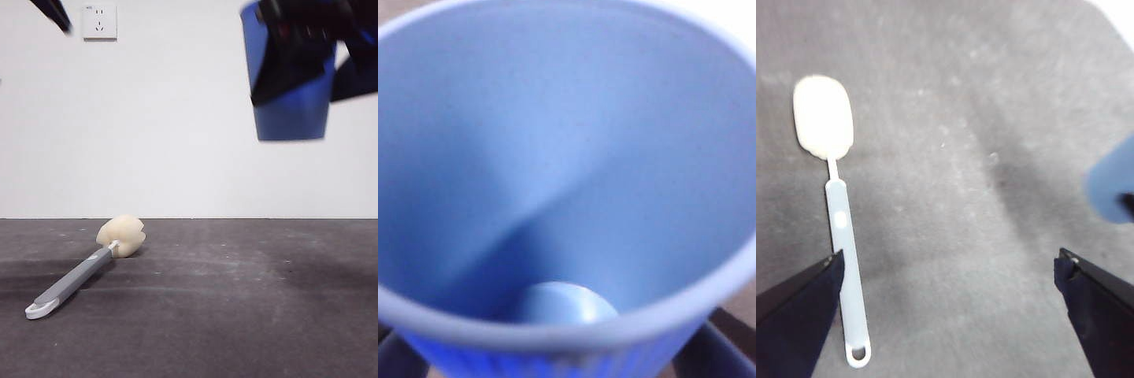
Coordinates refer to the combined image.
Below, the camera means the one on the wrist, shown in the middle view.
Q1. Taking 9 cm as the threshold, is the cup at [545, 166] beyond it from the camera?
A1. Yes

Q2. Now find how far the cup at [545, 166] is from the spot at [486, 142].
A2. Around 1.8 cm

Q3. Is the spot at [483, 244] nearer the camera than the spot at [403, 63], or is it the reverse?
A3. The spot at [403, 63]

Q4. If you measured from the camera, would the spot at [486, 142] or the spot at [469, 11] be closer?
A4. The spot at [469, 11]

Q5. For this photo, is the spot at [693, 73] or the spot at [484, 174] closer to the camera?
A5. The spot at [693, 73]

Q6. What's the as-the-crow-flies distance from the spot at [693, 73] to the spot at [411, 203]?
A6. Around 6.6 cm

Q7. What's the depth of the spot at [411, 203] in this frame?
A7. Around 9.8 cm

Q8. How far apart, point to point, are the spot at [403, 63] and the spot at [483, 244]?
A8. Around 5.9 cm

